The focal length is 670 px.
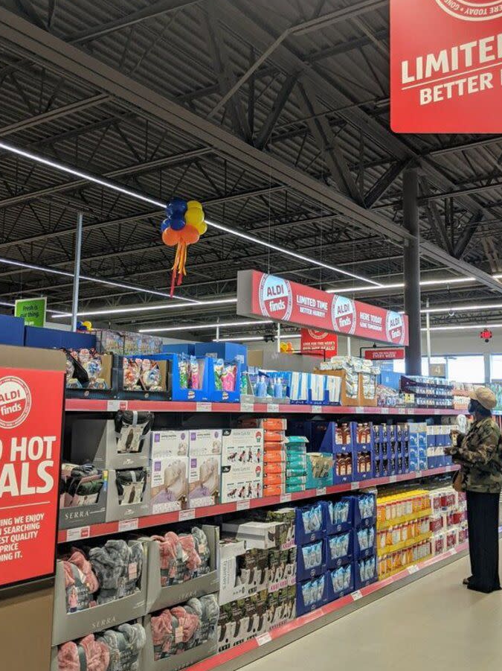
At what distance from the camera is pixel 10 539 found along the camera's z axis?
9.67ft

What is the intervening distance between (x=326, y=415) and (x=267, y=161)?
12.3ft

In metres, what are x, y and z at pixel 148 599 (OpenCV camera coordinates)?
(-0.55, 1.41, 3.64)

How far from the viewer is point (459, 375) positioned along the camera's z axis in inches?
1091

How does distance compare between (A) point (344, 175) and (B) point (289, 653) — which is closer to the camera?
(B) point (289, 653)

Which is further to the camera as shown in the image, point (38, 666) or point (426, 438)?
point (426, 438)

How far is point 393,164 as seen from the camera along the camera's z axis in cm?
1138

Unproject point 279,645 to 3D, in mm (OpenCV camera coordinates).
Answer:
(192, 2085, 4606)

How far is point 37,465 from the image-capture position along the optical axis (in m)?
3.07

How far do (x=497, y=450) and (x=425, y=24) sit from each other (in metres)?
4.68

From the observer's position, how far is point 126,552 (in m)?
3.55

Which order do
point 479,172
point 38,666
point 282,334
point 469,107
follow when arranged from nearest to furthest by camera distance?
point 469,107, point 38,666, point 479,172, point 282,334

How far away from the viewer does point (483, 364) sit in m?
27.4

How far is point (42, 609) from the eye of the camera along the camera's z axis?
3.08m

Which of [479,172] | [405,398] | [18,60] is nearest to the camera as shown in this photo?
[405,398]

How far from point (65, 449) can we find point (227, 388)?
107cm

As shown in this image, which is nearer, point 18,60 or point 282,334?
point 18,60

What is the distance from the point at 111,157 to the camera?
12.0 meters

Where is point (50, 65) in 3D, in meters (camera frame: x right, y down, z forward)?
(-1.88, -2.53, 6.23)

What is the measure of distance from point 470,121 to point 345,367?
12.2 ft

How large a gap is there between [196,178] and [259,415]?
875 centimetres

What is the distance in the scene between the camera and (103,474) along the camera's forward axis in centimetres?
346

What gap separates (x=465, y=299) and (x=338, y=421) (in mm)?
19148
